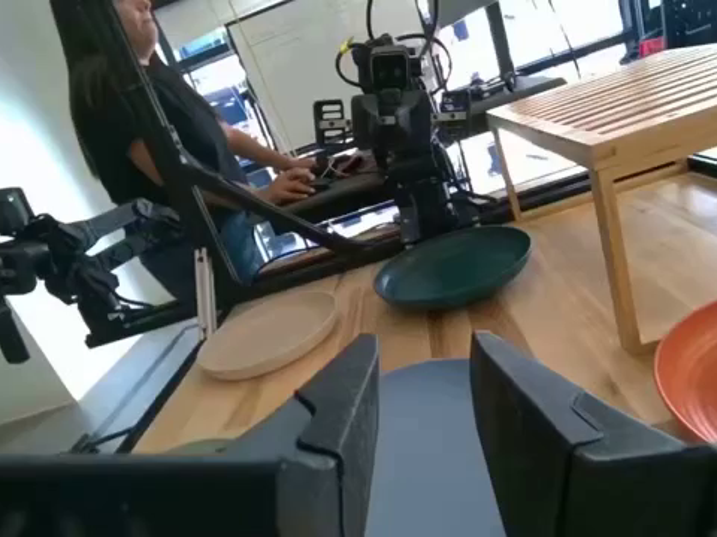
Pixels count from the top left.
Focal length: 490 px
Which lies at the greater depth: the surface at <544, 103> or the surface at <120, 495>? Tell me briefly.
That would be the surface at <544, 103>.
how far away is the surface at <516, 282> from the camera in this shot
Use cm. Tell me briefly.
It's roughly 53.8 cm from the lens.
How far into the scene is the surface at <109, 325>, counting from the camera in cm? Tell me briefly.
Approximately 86.3 cm.
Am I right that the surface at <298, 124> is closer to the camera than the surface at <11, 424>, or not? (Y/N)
N.
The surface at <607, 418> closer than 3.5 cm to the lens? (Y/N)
N.
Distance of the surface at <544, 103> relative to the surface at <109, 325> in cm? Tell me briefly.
I'd say 77.9 cm.
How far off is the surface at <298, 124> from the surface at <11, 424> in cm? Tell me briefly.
242.0 cm or so.
